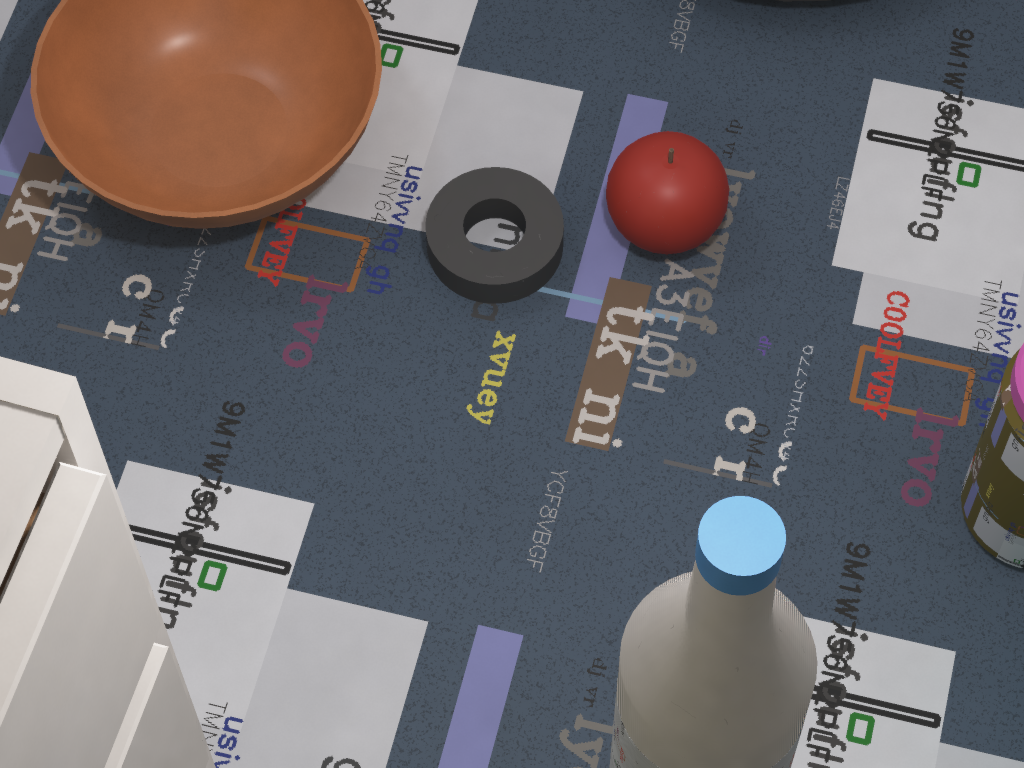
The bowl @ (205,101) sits 125 cm from the camera.
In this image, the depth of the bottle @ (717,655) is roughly 86 cm.
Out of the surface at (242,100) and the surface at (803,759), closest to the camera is the surface at (803,759).
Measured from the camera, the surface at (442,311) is 120 cm away.
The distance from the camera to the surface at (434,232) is 120 cm.
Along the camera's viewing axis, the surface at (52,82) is 121 cm out.
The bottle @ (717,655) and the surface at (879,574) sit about 29 cm from each other.
